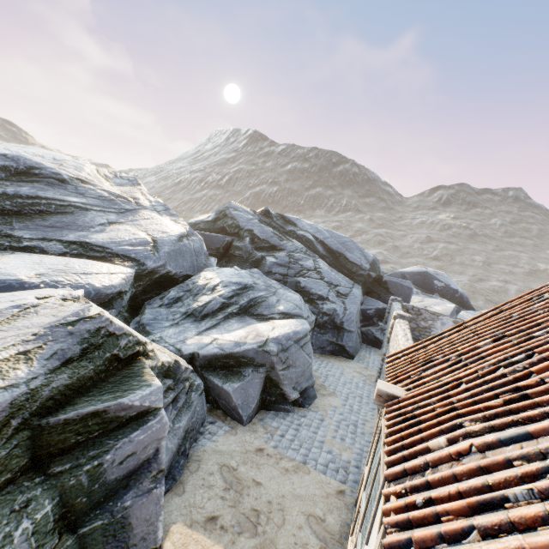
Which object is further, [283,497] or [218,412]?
[218,412]

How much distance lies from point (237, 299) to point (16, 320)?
7.30 m

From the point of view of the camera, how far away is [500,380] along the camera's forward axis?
3.19 meters

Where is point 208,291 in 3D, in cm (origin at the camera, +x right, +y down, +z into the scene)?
(-263, 66, 1087)

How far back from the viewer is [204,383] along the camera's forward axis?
793 centimetres

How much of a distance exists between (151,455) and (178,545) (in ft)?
6.24

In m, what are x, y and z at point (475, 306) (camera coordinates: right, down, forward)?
(28.76, 4.60, 39.25)

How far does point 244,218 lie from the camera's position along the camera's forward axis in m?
18.6

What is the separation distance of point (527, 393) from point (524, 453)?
835mm

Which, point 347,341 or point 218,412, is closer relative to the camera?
point 218,412

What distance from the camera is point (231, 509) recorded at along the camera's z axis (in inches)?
203

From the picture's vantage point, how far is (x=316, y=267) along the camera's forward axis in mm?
16938

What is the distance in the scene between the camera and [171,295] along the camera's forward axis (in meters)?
10.4

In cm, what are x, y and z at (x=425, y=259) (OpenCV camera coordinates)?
(3231, -322, 5891)

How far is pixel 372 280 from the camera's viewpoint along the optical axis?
19.2 m

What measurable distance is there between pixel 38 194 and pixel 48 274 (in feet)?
18.2

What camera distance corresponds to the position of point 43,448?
10.2 feet

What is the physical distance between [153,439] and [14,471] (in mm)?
1423

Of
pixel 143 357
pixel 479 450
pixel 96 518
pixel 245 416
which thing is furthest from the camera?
pixel 245 416

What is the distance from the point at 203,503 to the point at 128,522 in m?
1.98

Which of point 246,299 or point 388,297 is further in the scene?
point 388,297

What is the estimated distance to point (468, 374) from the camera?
3.74 meters

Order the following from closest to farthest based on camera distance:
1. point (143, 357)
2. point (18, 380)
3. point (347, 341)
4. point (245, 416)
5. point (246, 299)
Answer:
point (18, 380), point (143, 357), point (245, 416), point (246, 299), point (347, 341)
